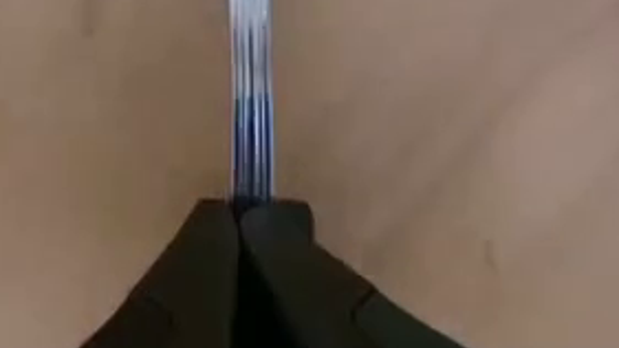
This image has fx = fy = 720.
Q: The point at <569, 249> is less than 7 centimetres from camera, true?
A: no
Q: What depth would a depth sensor at the camera report for the point at <311, 148> in cm? Round it. Write numbers in words.
A: eleven centimetres
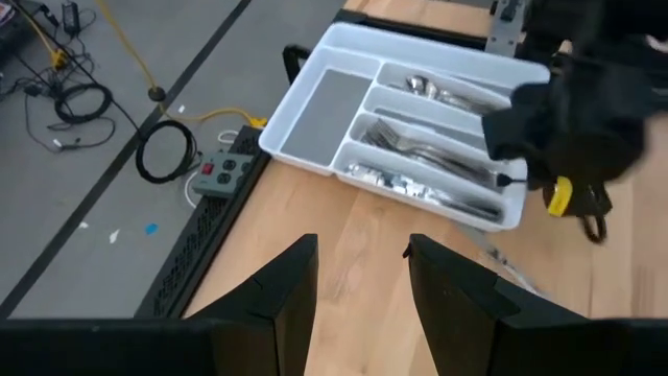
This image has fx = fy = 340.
Q: The point at <53, 203> is less than 300 centimetres from camera, true?
A: yes
Q: What depth would a depth sensor at the camera report for the point at <184, 17> in cm? Round it. Write numbers in words.
A: two hundred twenty centimetres
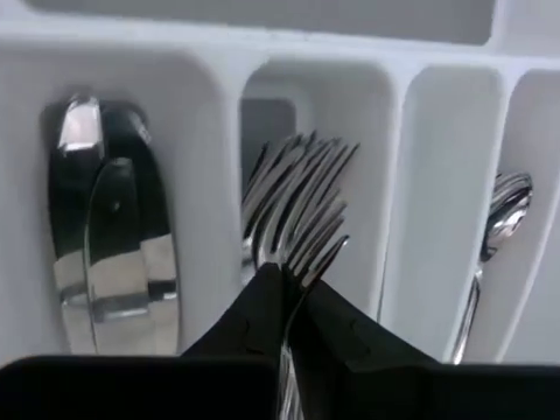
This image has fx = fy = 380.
Q: The point at <214, 68> is less than 6 centimetres from camera, true?
A: no
Q: What depth would a depth sensor at the camera report for the point at <257, 60> in cm? Round it. Write numbers in words.
A: ten centimetres
